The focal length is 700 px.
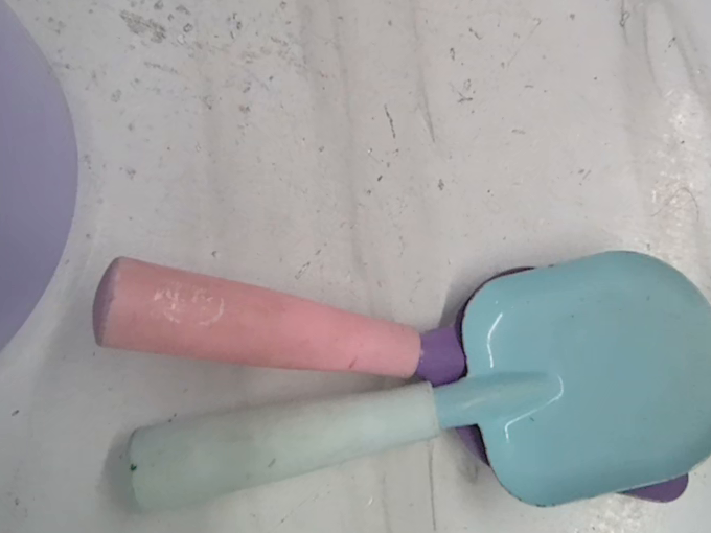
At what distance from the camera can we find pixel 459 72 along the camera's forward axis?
27.0 centimetres

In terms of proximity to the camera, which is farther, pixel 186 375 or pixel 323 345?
pixel 186 375

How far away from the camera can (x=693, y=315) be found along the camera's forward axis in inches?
9.23

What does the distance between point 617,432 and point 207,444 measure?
0.13 m

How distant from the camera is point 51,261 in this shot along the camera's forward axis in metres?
0.25

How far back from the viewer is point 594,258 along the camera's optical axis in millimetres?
239

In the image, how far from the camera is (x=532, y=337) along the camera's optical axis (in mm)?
235

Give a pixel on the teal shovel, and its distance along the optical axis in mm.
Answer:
(591, 377), 231 mm

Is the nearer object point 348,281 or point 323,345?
point 323,345

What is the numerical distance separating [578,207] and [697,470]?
0.318 ft

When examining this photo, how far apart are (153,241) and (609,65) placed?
18.7cm

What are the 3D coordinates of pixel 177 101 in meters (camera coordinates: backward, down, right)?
(-0.266, -0.059, -0.067)

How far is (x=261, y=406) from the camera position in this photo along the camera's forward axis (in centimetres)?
25.1

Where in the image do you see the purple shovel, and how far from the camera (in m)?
(244, 321), 0.211 m

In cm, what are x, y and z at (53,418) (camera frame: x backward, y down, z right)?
(-25.1, 4.8, -10.3)

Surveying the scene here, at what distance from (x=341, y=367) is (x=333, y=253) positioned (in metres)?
0.05

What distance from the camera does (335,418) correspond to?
9.19 inches

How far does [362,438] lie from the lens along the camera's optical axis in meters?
0.23

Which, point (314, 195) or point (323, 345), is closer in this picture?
point (323, 345)
